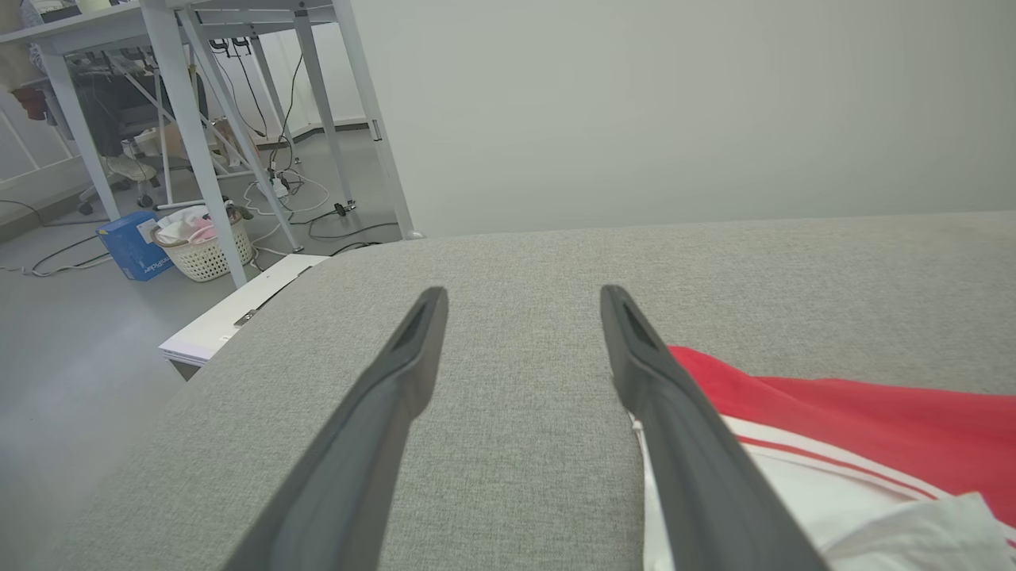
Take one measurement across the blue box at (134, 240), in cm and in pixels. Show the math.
Physical size ≈ 22.8 cm
Opposite edges: (122, 216), (153, 277)
Size in the image = √((153 - 122)² + (277 - 216)²) = 68 px
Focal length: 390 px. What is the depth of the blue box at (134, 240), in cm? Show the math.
Depth = focal length · physical size / size in the image = 390 · 22.8 / 68 = 130.8 cm
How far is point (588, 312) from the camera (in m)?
0.30
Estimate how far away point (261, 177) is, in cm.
123.4
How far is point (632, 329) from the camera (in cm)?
9.2
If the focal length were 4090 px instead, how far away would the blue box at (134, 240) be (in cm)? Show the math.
Depth = focal length · physical size / size in the image = 4090 · 22.8 / 68 = 1371.4 cm
